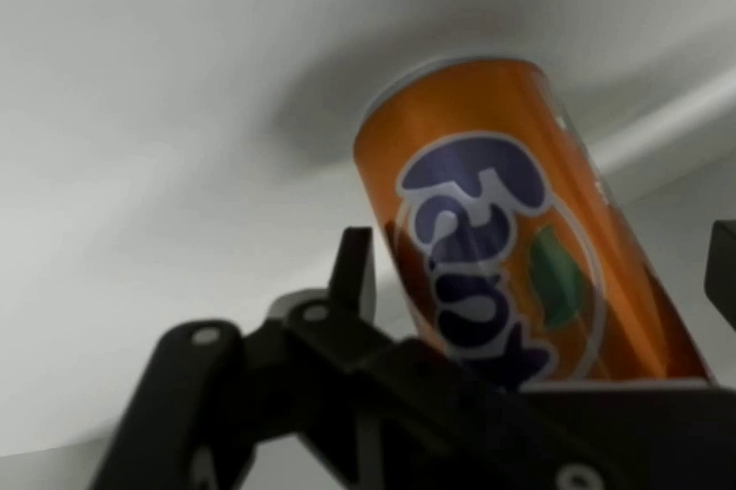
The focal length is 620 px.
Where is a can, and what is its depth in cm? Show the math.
Position in the image: (481, 235)
Endpoints: (411, 313), (611, 201)
Span in the image = sqrt((611 - 411)^2 + (313 - 201)^2) = 229 px
Actual span: about 5.5 cm
Distance = focal length * actual span / span in the image = 620 * 5.5 / 229 = 14.9 cm
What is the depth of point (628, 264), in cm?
14.1
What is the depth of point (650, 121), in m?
0.244
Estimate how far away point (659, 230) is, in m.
0.339
